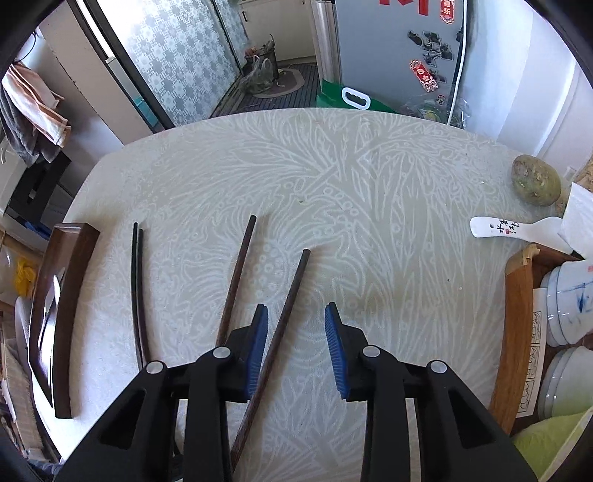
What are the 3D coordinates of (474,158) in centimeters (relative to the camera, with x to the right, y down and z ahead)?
(18.1, -9.3, 16.3)

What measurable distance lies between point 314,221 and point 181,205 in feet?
0.44

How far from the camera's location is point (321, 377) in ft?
0.40

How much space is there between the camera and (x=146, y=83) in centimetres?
57.4

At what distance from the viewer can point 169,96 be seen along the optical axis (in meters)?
0.73

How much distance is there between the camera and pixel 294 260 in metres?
0.16

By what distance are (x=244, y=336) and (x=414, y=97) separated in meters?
0.79

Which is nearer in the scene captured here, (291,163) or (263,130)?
(291,163)

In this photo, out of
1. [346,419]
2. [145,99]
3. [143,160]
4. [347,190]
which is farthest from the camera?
[145,99]

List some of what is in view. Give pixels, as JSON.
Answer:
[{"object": "dark wooden tray", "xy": [63, 308]}, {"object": "green round fruit", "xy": [536, 184]}, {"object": "white rice paddle", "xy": [515, 227]}]

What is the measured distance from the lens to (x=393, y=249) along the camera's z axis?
5.72 inches

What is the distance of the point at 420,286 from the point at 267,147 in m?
0.18

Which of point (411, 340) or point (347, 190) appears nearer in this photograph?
point (411, 340)

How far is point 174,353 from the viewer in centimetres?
14.3

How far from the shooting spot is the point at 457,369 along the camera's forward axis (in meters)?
0.10

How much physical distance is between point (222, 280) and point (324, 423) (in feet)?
0.40

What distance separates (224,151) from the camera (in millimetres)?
221

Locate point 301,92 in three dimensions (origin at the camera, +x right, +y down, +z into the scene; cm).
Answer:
(4.0, -104.4, 124.2)
